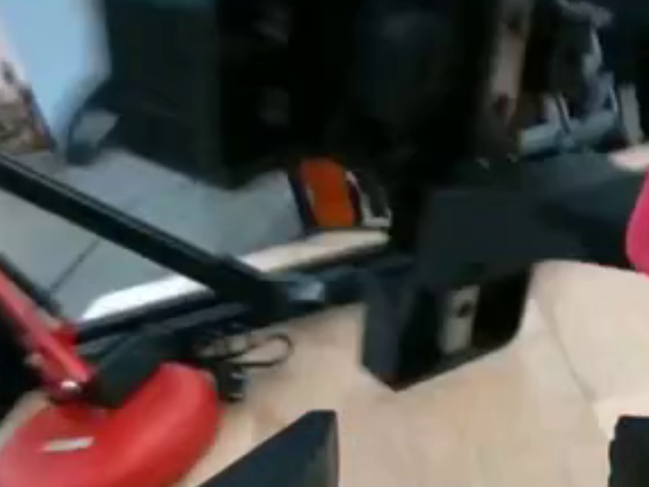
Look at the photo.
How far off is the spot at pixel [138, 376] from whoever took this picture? About 497 mm.
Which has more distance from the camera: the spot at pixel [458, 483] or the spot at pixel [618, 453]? It's the spot at pixel [458, 483].
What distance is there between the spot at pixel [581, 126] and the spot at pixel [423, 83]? approx 2209 mm
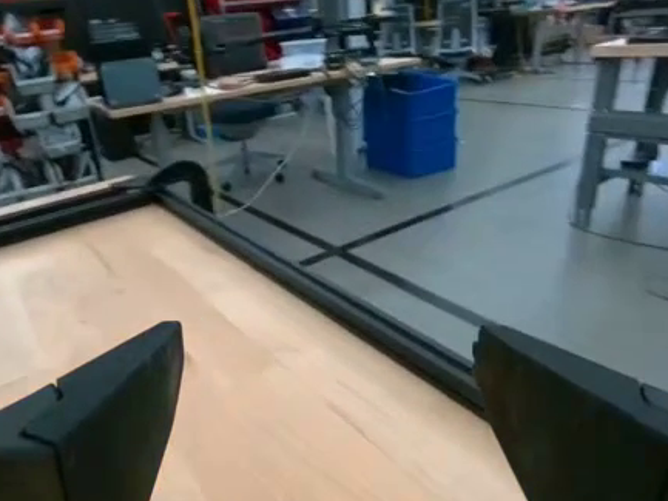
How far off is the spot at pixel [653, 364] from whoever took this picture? About 1708 mm.
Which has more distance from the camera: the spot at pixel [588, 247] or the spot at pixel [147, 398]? It's the spot at pixel [588, 247].
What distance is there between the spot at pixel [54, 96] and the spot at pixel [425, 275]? approx 1772 mm
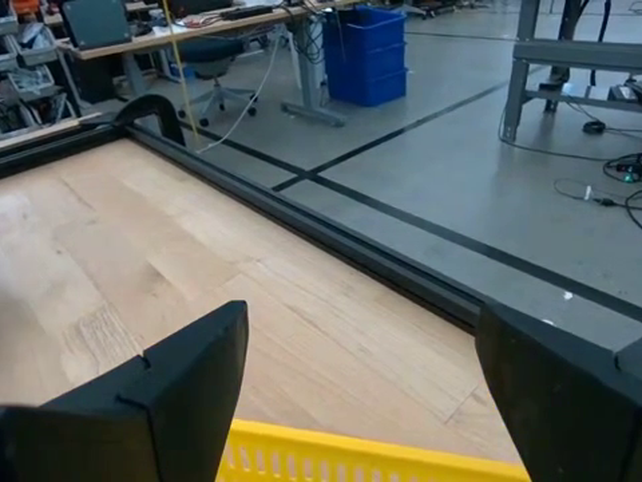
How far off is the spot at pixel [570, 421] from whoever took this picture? About 72 mm.
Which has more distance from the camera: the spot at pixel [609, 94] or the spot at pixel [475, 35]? It's the spot at pixel [475, 35].
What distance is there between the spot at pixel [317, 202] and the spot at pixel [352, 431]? approx 2038 mm
